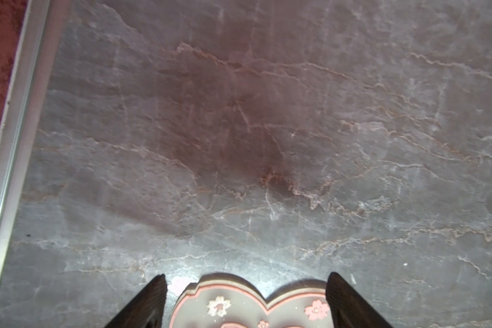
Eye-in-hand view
Your fingertips get to the flower coaster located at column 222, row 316 if you move the hand 1.4 cm left, 4.5 cm down and 1.3 cm forward.
